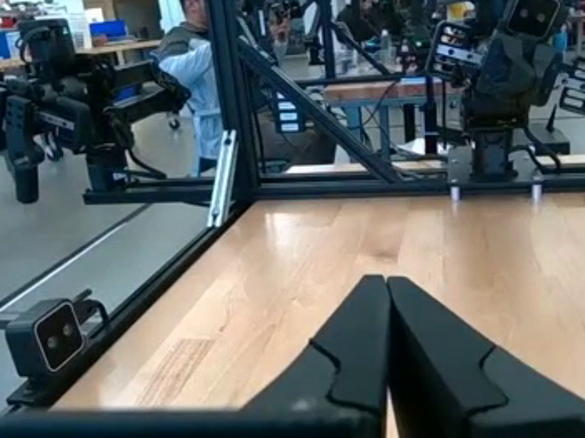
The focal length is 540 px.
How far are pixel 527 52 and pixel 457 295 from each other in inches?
10.08

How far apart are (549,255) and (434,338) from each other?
518 mm

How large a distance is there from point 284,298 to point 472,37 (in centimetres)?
33.6

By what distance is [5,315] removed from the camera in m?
2.48

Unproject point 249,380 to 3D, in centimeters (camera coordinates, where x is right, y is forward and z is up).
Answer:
(-3.1, 41.2, -12.1)

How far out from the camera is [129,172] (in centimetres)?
91.3

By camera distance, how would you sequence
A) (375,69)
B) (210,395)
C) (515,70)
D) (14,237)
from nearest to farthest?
1. (210,395)
2. (515,70)
3. (375,69)
4. (14,237)

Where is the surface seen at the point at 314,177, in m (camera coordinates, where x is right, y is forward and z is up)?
(0.036, 0.848, 0.066)

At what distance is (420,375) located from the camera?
0.07 metres

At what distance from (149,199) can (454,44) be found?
0.54m

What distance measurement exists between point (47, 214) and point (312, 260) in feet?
12.00

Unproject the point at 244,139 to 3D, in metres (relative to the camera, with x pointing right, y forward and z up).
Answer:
(-0.069, 0.801, 0.118)

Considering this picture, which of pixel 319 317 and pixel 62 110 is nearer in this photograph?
pixel 319 317

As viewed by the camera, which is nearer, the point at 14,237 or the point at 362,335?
the point at 362,335

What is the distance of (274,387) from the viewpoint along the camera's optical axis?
0.213 feet

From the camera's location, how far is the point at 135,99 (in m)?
0.91

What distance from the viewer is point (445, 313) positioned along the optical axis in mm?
84

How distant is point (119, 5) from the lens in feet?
17.85

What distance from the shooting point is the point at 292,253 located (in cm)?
62.1

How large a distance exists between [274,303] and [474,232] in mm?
256

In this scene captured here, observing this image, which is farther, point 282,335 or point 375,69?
point 375,69

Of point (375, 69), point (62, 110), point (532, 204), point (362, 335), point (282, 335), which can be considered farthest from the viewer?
point (375, 69)

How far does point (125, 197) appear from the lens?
35.08 inches
